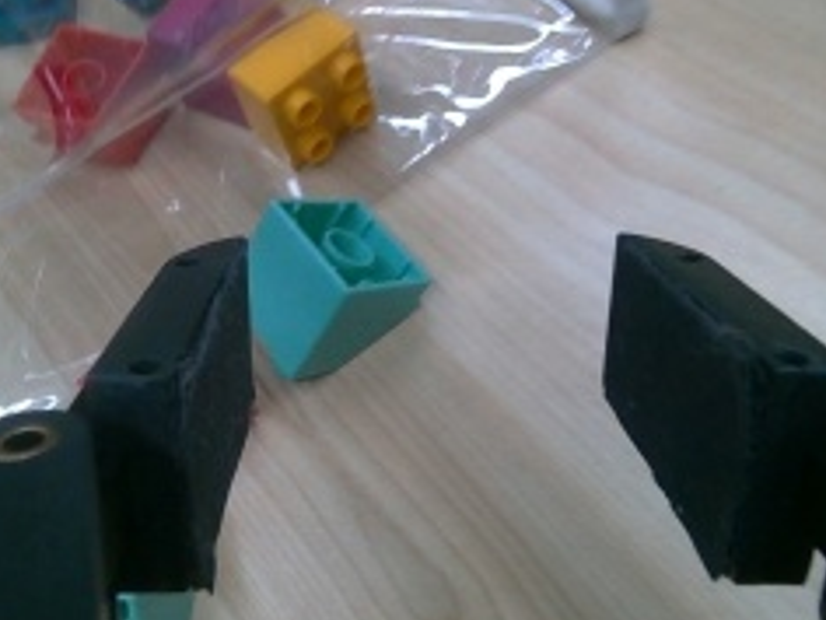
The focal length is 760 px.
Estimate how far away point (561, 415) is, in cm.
17.4
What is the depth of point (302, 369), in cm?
17.6
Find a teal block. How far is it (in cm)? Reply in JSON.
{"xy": [337, 281], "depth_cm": 16.4}
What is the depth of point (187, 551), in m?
0.073
